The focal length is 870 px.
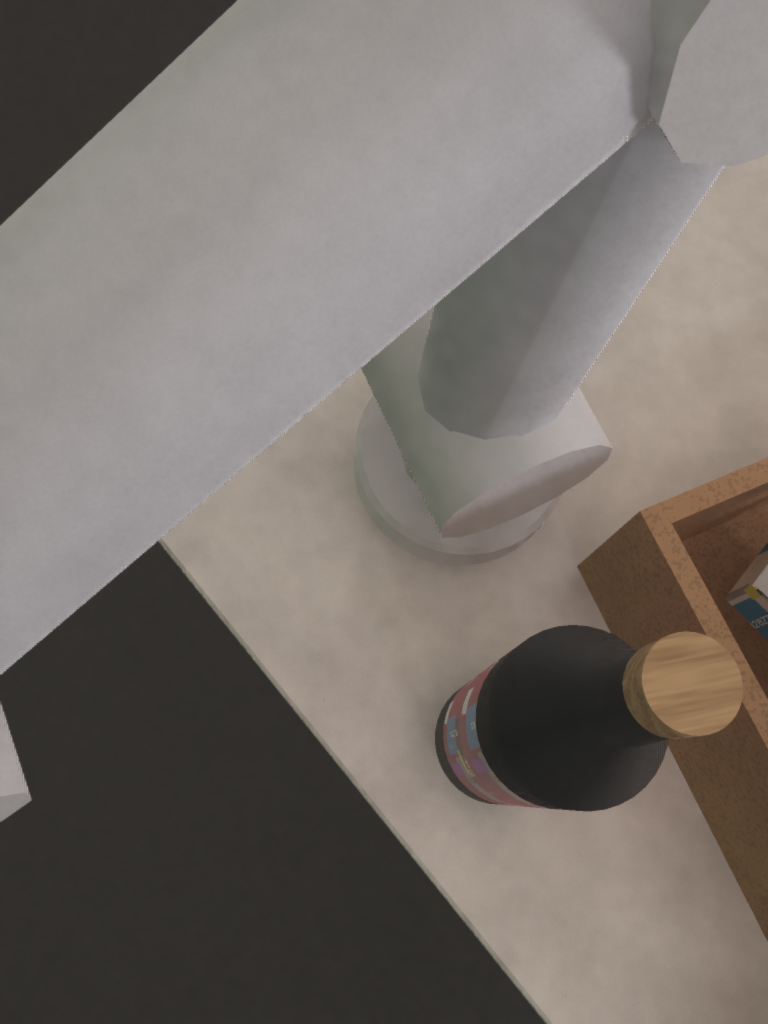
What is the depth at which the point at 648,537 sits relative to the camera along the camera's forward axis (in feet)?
1.522

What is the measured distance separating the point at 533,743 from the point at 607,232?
0.189m

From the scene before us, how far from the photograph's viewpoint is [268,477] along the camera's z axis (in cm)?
58.0

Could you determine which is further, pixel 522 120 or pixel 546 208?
pixel 546 208

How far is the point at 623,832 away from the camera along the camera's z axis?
1.727 ft

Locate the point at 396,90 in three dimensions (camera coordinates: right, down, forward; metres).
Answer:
(0.002, -0.082, 0.169)

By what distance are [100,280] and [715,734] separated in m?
0.419

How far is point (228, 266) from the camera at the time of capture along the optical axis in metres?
0.176

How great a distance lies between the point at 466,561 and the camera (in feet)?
1.828

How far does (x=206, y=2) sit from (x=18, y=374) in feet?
6.742

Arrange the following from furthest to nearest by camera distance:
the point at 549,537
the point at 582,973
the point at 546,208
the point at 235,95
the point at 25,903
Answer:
the point at 25,903 > the point at 549,537 > the point at 582,973 > the point at 546,208 > the point at 235,95

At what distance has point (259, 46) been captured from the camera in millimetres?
172

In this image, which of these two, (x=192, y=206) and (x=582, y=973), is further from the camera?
(x=582, y=973)

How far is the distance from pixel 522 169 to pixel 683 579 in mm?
315

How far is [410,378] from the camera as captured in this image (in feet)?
1.519

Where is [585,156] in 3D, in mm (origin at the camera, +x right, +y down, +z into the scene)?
(45, -79, 193)

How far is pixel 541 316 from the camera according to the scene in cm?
32.9

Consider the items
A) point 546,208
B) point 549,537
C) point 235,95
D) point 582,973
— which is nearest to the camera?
point 235,95

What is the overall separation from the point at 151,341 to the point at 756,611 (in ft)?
1.421

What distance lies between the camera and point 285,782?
1413mm

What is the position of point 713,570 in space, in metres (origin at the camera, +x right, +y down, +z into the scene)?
(0.220, 0.039, 0.578)

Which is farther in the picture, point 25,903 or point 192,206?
point 25,903

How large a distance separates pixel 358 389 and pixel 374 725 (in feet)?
0.749
